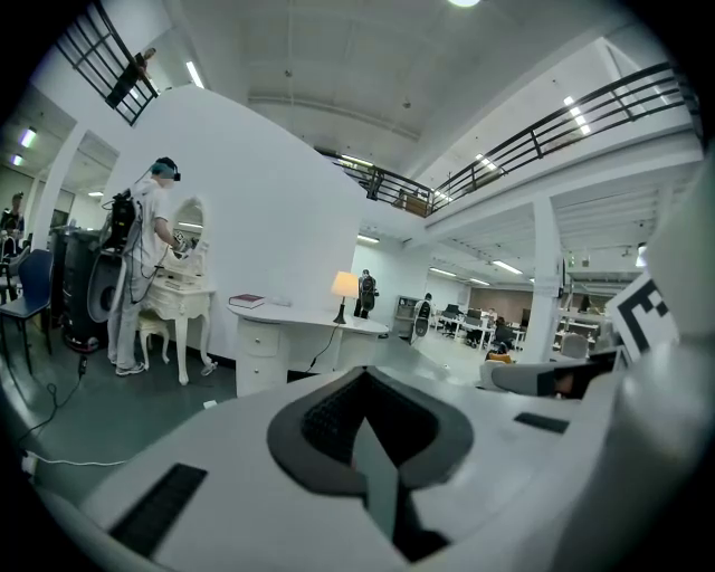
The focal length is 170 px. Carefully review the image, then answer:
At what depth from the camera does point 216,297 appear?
134.2 cm

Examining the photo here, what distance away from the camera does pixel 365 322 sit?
141.9 centimetres

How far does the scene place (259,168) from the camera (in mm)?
1378

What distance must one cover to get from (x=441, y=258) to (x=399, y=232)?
233.8 centimetres

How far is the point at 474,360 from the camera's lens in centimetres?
356.6

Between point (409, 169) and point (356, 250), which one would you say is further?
point (409, 169)

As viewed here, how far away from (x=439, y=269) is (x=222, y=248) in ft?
18.809

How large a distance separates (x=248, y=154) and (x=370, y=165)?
285.7 centimetres

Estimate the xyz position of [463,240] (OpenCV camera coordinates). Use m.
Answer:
(2.565, -1.109, 3.736)

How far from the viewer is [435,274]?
5503mm

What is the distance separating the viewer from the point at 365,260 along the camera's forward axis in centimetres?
462.3

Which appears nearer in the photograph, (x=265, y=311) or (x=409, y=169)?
(x=265, y=311)

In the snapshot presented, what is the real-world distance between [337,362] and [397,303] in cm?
381.7

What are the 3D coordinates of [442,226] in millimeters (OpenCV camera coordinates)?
(1671, -1189, 3083)

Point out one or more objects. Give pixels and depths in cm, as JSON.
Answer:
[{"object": "lamp", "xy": [344, 293], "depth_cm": 114.2}]

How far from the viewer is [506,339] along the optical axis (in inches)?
171.86

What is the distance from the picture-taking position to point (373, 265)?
15.368ft

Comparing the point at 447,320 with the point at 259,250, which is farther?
the point at 447,320
